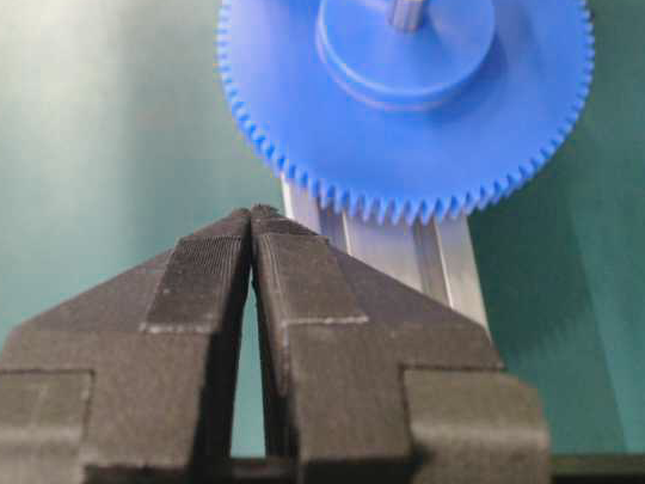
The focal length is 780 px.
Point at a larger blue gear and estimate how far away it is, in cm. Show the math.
Position in the image: (446, 136)
Edge pixels: (219, 66), (593, 66)
Apparent size = 593 - 219 = 374 px
Physical size: about 11.5 cm
Distance = focal length * physical size / apparent size = 780 * 11.5 / 374 = 24.0 cm
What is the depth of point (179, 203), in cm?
28.6
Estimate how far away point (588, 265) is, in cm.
27.2
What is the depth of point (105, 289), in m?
0.10
